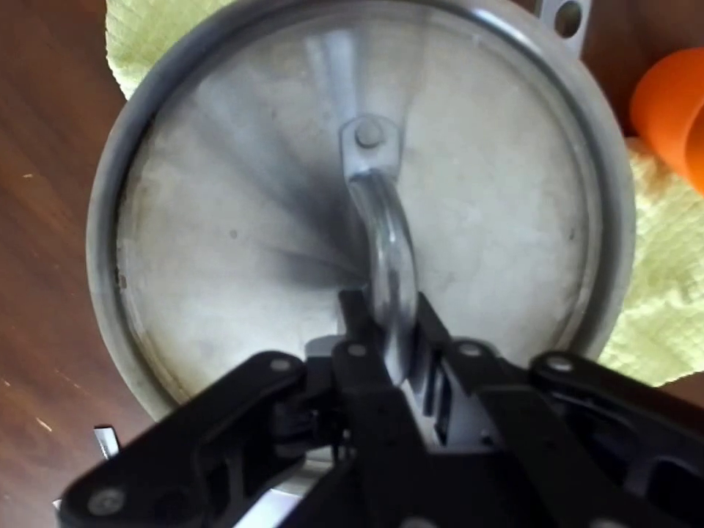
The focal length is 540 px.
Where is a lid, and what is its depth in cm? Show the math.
Position in the image: (240, 235)
Endpoints: (118, 214), (618, 160)
Apparent size = √((618 − 118)² + (214 − 160)²) = 503 px
Real size ≈ 17.9 cm
Distance = focal length × real size / apparent size = 540 × 17.9 / 503 = 19.2 cm
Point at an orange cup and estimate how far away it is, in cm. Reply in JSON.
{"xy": [692, 97], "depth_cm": 28.2}
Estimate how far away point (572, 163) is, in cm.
19.3
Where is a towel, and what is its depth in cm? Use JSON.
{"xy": [683, 332], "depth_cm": 41.2}
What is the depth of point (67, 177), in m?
0.41
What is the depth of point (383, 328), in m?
0.15
